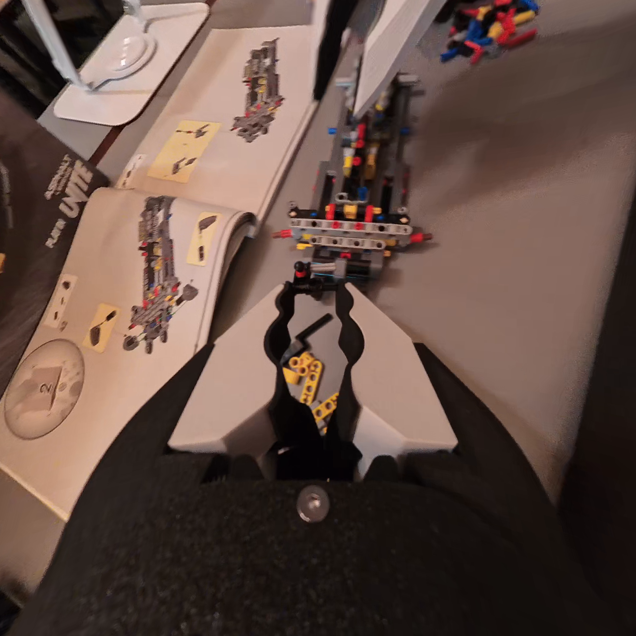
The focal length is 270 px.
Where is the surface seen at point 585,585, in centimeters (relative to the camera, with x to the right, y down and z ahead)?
(4.4, 4.4, 4.3)

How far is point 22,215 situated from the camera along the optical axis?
0.780ft

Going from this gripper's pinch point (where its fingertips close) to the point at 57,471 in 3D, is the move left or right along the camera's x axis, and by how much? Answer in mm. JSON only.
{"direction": "left", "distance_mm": 202}

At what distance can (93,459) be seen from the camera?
0.20m

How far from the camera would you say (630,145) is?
18.8 centimetres

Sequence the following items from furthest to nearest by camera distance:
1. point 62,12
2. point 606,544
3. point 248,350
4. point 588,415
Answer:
1. point 62,12
2. point 588,415
3. point 606,544
4. point 248,350

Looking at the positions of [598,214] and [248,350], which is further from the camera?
[598,214]

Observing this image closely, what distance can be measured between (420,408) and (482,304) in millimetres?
138

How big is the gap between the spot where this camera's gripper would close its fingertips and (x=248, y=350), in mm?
70

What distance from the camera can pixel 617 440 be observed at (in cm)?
13.0

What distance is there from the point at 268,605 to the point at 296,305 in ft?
0.58

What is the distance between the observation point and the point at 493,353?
0.17 m

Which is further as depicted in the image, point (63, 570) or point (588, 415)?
point (588, 415)

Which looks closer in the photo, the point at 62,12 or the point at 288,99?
the point at 288,99

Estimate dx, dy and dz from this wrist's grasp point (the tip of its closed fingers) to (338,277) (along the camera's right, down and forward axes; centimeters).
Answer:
(1.4, -1.4, 3.0)

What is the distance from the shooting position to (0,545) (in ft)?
0.66

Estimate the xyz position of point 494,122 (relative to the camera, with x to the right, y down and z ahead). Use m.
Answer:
(0.144, -0.159, 0.217)

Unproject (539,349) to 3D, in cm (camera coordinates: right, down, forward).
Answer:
(13.5, 2.0, 16.3)

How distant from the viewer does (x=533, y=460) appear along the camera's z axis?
0.485ft

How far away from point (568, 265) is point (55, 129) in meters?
0.60

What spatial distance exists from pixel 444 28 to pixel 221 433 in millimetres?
378

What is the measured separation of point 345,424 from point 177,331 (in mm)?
149

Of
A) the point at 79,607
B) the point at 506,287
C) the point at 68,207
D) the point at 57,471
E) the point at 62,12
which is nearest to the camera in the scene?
the point at 79,607

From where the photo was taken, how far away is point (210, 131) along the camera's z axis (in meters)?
0.29

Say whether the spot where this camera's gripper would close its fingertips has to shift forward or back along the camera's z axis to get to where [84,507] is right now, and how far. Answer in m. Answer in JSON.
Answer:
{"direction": "back", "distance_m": 0.101}

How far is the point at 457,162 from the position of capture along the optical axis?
0.21 meters

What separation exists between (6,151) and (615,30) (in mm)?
514
